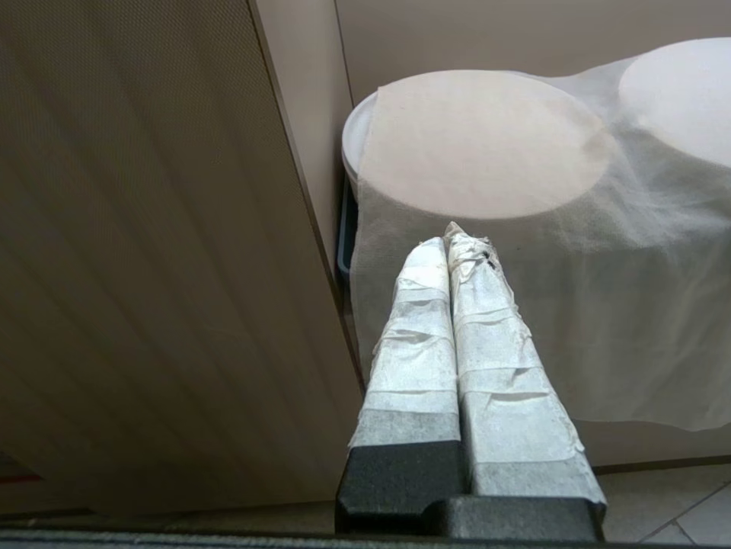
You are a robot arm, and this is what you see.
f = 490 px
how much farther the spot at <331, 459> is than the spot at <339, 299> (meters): 0.194
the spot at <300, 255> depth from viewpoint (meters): 0.354
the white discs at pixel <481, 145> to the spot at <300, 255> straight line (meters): 0.191
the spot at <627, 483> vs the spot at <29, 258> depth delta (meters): 0.297
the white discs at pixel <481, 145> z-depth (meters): 0.424
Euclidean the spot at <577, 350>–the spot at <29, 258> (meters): 0.445
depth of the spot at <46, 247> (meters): 0.354
